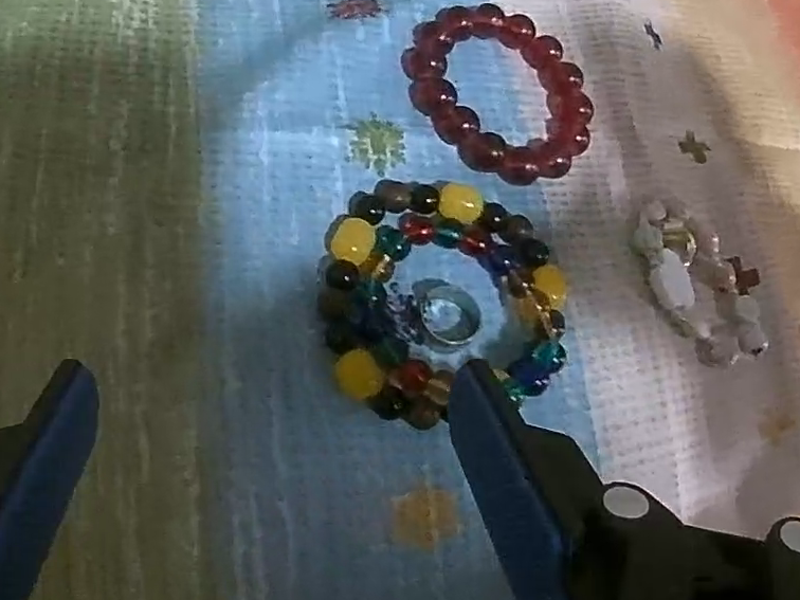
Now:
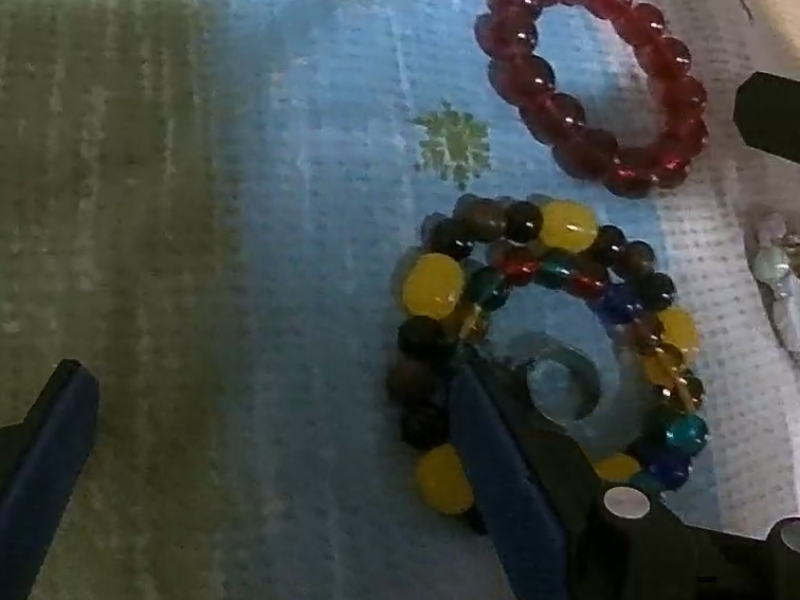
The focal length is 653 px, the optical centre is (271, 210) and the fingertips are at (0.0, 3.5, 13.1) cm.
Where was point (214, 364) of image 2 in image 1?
[198, 288]
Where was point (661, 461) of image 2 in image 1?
[525, 373]
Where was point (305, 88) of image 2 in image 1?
[267, 103]
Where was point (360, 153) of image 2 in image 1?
[305, 149]
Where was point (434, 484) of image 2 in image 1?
[348, 378]
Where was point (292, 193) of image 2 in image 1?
[256, 174]
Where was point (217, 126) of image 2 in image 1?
[205, 128]
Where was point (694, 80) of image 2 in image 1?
[584, 95]
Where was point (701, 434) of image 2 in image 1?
[559, 357]
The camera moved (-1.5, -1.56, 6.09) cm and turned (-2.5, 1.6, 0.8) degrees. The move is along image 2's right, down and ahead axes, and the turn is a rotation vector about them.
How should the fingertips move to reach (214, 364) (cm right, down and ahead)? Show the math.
Same point in image 1: (198, 288)
Lens distortion: small
Without the rotation = (198, 288) rotated by (2.5, -1.6, -0.8) degrees = (181, 261)
Shift in y = 261 − 364 = -103 px
Pixels from centre = 261 − 210 = 51 px
Depth = (focal length × move down − pixels from centre × move ahead) / shift = (653 × (-1.56) − 51 × 6.09) / (-103) = (-1018.68 − 310.59) / (-103) = -1329.27 / (-103) = 12.9 cm
Right of the camera = (x − centre x) × depth / focal length = (214 − 271) × 12.9 / 653 = -1.1 cm
Down from the camera = (y − centre y) × depth / focal length = (364 − 210) × 12.9 / 653 = 3.0 cm
Offset = (right, down, depth) − fingertips = (-1.1, 3.0, 12.9) − (0.0, 3.5, 13.1) = (-1.1, -0.5, -0.2) cm
Between the fingers? yes
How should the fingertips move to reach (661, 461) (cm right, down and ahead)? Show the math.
Same point in image 1: (525, 373)
Lens distortion: too large to triangulate
Depth by eye ≈ 11.5 cm
Right of the camera ≈ 8.4 cm
Down from the camera ≈ 5.4 cm
Offset = (right, down, depth) − fingertips = (8.4, 5.4, 11.5) − (0.0, 3.5, 13.1) = (8.4, 1.9, -1.6) cm
Between the fingers? no
